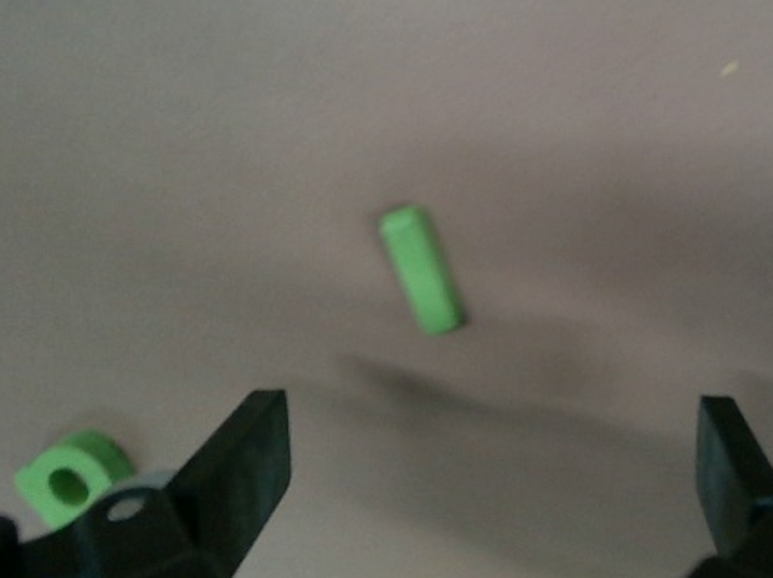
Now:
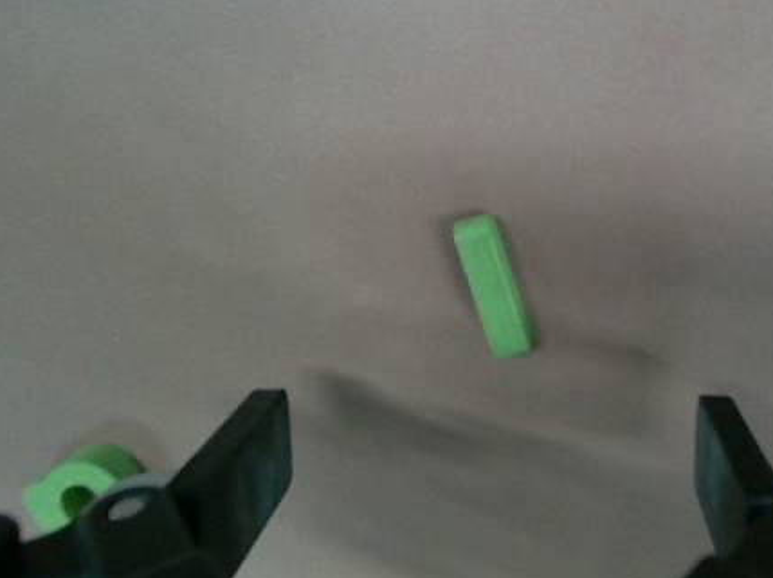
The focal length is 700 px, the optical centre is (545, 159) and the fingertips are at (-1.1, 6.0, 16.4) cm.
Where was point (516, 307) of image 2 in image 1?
[443, 289]
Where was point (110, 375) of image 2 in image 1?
[88, 367]
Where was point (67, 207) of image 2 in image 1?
[38, 218]
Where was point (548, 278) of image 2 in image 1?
[476, 261]
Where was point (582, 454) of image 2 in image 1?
[516, 419]
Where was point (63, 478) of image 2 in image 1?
[50, 462]
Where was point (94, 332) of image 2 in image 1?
[71, 328]
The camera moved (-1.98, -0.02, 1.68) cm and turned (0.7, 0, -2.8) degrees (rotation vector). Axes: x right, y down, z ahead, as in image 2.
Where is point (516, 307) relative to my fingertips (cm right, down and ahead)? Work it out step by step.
Match in image 1: (443, 289)
Lens distortion: small
With the camera's turn undone = (443, 289) rotated by (-0.7, 0, 2.8) degrees = (436, 293)
Disparity in x = 436 - 516 = -80 px
Pixels from centre = 436 - 545 = -109 px
Depth = (focal length × move right - pixels from centre × move ahead) / disparity = (700 × (-1.98) - (-109) × 1.68) / (-80) = (-1386 - (-183.12)) / (-80) = -1202.88 / (-80) = 15.0 cm
Right of the camera = (x - centre x) × depth / focal length = (516 - 545) × 15.0 / 700 = -0.6 cm
Down from the camera = (y - centre y) × depth / focal length = (307 - 159) × 15.0 / 700 = 3.2 cm
Offset = (right, down, depth) - fingertips = (-0.6, 3.2, 15.0) - (-1.1, 6.0, 16.4) = (0.5, -2.8, -1.4) cm
Would closing now pinch that exact spot? no
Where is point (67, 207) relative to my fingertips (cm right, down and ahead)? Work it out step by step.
Match in image 1: (38, 218)
Lens distortion: small
With the camera's turn undone = (38, 218) rotated by (-0.7, 0, 2.8) degrees = (35, 202)
Disparity in x = 35 - 67 = -32 px
Pixels from centre = 35 - 545 = -510 px
Depth = (focal length × move right - pixels from centre × move ahead) / disparity = (700 × (-1.98) - (-510) × 1.68) / (-32) = (-1386 - (-856.8)) / (-32) = -529.2 / (-32) = 16.5 cm
Right of the camera = (x - centre x) × depth / focal length = (67 - 545) × 16.5 / 700 = -11.3 cm
Down from the camera = (y - centre y) × depth / focal length = (207 - 159) × 16.5 / 700 = 1.1 cm
Offset = (right, down, depth) - fingertips = (-11.3, 1.1, 16.5) - (-1.1, 6.0, 16.4) = (-10.2, -4.9, 0.1) cm
Would closing now pinch that exact spot? no
